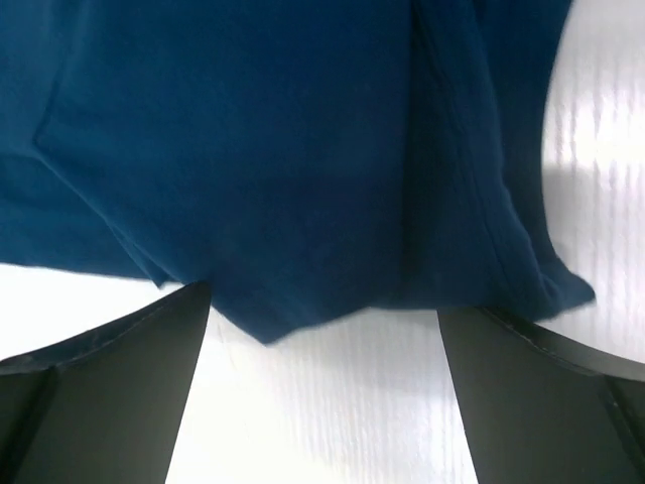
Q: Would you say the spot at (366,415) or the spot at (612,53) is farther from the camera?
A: the spot at (366,415)
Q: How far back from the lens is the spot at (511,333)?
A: 9.4 cm
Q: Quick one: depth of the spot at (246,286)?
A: 16.0 cm
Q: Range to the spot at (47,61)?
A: 17.2 cm
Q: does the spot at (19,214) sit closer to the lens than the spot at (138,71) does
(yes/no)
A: no
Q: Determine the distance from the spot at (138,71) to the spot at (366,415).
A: 18.6 cm
